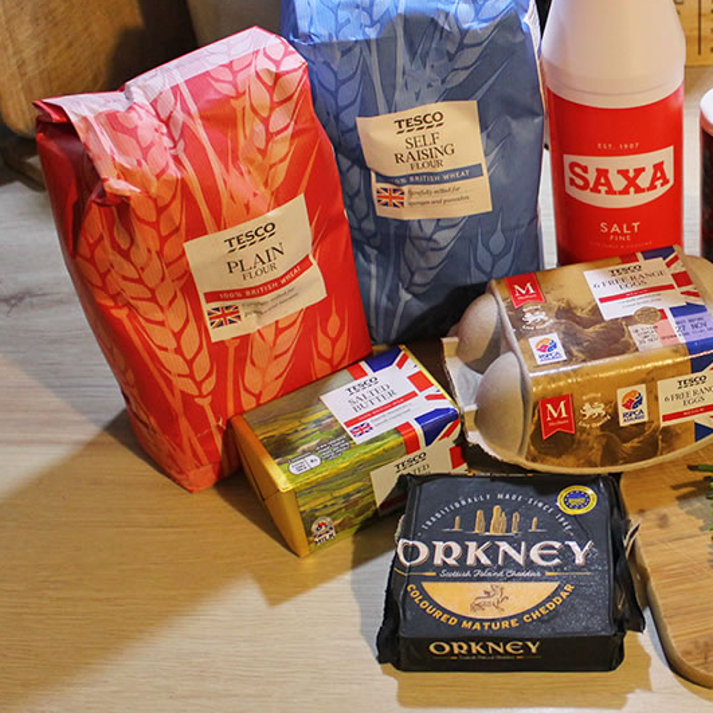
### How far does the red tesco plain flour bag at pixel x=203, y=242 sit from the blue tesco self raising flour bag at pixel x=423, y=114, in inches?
4.9

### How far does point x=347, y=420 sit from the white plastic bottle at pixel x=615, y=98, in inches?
7.8

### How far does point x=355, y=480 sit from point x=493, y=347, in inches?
3.7

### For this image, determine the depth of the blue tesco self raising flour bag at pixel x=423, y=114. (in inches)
37.2

